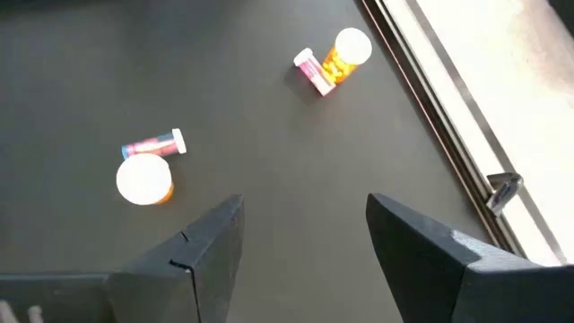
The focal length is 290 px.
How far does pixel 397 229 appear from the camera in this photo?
8.3 centimetres

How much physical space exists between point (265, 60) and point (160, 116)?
154 mm

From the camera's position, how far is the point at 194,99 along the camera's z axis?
0.358m

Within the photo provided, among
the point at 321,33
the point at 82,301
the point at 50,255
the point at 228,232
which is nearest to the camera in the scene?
the point at 82,301

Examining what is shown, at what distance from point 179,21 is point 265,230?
286 millimetres

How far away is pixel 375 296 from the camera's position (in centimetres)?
35.7

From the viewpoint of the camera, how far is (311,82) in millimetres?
400

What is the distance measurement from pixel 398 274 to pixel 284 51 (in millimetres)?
369

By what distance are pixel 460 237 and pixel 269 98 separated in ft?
1.095

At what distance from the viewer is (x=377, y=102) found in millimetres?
421

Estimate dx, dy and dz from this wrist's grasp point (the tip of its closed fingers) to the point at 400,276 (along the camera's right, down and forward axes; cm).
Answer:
(2.2, 1.5, -2.6)

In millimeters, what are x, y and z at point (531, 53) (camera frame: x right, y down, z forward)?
(1486, -648, 1742)

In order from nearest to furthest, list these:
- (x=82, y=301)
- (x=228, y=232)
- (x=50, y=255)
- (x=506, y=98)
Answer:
(x=82, y=301)
(x=228, y=232)
(x=50, y=255)
(x=506, y=98)

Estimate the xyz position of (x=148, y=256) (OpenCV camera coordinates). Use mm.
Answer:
(-30, 21, 64)

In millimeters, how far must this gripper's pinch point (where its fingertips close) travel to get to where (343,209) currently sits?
275

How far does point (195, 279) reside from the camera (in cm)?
6.1

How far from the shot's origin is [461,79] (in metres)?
1.559

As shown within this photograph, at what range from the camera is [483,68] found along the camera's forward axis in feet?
5.323

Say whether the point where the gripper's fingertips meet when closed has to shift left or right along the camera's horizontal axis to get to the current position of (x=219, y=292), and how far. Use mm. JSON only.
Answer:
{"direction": "left", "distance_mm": 28}

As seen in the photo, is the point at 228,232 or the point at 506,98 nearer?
the point at 228,232

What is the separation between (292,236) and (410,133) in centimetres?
22.8

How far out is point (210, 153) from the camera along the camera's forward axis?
0.348m

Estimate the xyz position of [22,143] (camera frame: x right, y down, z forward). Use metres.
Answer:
(-0.277, -0.019, 0.304)

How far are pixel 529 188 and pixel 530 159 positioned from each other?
0.548 ft

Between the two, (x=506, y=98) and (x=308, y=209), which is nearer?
(x=308, y=209)

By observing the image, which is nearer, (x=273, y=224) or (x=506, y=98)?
(x=273, y=224)

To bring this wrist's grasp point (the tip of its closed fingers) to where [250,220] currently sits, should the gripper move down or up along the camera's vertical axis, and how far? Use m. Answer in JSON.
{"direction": "down", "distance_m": 0.051}
